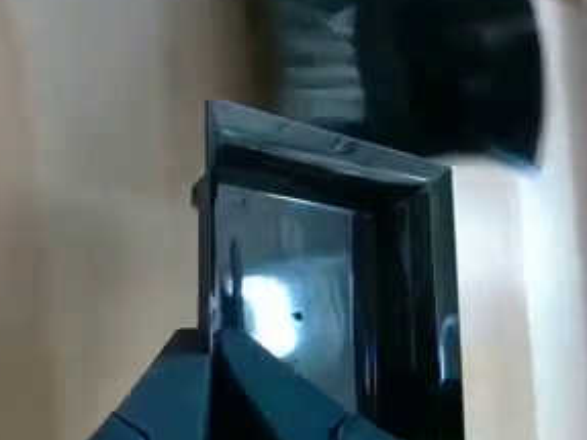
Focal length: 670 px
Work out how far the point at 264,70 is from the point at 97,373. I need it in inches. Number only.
3.5
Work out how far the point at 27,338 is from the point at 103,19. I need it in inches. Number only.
2.9
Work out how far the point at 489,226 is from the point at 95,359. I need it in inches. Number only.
5.5
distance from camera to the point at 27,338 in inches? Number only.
5.1
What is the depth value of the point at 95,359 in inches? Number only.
5.5
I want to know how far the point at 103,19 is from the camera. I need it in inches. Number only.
5.9
